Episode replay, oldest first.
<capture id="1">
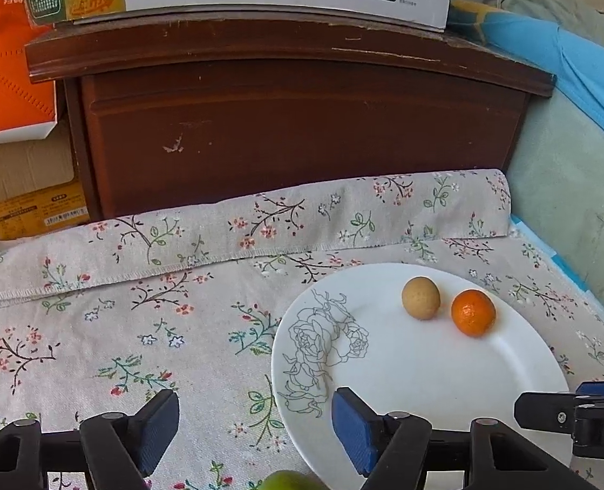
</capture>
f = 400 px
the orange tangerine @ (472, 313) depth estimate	0.250 metres
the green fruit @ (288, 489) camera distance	0.153 metres
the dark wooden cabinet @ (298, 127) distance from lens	0.309 metres
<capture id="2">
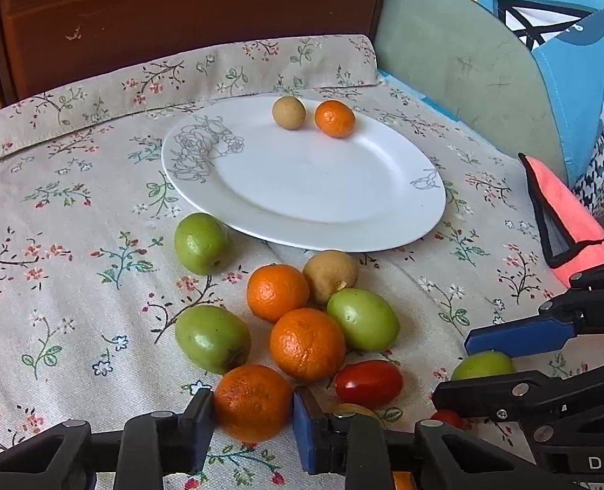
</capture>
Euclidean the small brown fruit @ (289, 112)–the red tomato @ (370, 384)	0.228 metres
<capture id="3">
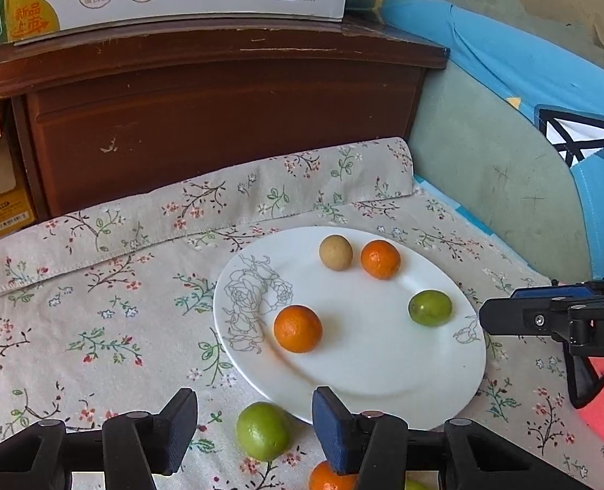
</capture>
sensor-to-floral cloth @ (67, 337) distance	0.237 metres
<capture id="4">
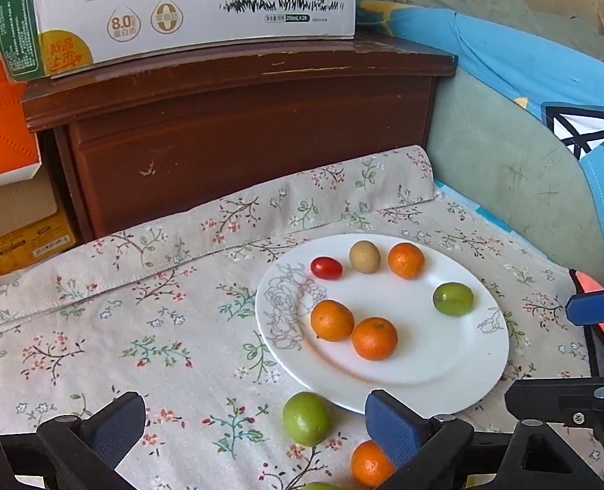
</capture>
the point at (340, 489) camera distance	0.180 metres
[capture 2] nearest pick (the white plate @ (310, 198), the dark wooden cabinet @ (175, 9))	The white plate
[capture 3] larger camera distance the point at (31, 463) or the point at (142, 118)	The point at (142, 118)
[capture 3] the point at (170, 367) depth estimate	0.236 metres
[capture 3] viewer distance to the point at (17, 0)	0.217 metres
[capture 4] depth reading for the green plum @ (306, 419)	0.212 metres
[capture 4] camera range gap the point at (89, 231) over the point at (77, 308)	0.047 metres
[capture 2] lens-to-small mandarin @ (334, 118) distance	0.312 metres
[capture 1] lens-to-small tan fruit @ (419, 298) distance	0.260 metres
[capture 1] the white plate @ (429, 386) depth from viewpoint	0.224 metres
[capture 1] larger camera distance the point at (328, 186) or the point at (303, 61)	The point at (328, 186)
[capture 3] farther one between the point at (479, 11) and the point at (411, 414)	The point at (479, 11)
